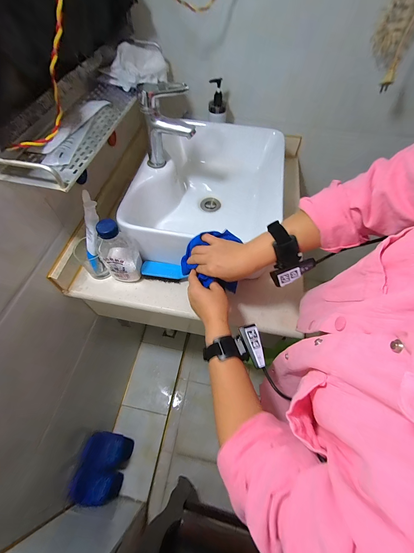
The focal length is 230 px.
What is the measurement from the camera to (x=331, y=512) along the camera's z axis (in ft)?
0.482

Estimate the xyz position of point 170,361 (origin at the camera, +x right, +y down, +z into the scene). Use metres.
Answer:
(-0.209, 0.478, 1.245)

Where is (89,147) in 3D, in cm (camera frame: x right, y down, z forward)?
(-22.6, -24.4, 43.0)

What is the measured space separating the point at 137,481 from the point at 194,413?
35.5 cm

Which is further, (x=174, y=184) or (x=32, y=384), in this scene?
(x=32, y=384)

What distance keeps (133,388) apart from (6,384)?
0.516 meters

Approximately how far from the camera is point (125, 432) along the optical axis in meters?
1.009

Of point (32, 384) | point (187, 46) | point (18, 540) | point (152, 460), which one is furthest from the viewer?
point (152, 460)

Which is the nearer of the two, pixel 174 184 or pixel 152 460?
pixel 174 184

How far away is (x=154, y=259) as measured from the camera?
57.1cm

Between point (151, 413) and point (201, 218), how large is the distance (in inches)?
38.19

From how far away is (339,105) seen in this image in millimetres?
787

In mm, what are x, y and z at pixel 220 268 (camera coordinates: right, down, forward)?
(23, -14, 398)

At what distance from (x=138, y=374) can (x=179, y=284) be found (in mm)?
828

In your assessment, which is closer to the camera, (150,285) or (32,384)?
(150,285)

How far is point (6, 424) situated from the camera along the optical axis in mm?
743

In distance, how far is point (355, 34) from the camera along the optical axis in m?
0.681

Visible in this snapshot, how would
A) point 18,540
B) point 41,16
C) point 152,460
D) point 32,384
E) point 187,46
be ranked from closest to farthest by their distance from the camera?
point 41,16, point 18,540, point 187,46, point 32,384, point 152,460

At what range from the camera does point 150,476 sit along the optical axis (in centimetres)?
96.7

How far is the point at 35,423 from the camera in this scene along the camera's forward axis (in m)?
0.812

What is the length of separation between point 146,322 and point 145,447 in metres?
0.698

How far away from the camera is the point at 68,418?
90.1cm

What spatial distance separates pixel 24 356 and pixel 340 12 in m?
1.568
